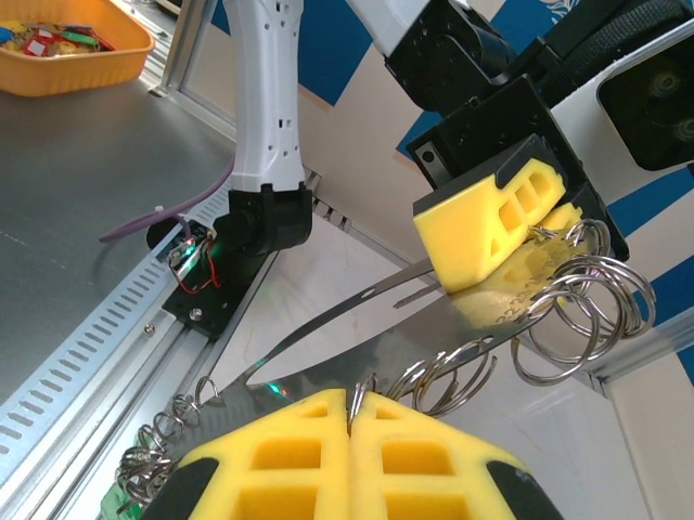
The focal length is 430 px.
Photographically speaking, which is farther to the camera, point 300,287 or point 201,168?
point 201,168

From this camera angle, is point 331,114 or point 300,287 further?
point 331,114

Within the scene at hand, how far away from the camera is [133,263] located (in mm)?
469

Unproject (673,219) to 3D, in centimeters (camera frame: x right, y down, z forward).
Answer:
(53.6, -6.6, 68.7)

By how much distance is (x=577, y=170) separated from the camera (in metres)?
0.173

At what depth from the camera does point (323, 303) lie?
0.585 metres

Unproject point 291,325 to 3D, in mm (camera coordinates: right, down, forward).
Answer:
(-67, 82, 531)

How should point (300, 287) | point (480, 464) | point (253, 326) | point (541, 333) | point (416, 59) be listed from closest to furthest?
point (480, 464) < point (416, 59) < point (253, 326) < point (300, 287) < point (541, 333)

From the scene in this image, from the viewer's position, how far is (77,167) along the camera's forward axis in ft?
1.672

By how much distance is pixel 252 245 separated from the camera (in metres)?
0.438

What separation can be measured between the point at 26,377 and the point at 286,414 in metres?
0.379

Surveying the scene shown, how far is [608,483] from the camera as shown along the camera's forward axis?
0.663m

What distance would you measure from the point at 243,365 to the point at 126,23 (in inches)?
22.47

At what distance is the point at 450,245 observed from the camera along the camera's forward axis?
0.145 meters

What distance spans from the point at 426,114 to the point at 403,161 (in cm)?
9.0

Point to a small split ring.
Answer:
[358, 387]

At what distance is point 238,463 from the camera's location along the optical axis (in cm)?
6.3

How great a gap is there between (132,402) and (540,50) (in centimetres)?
41.5
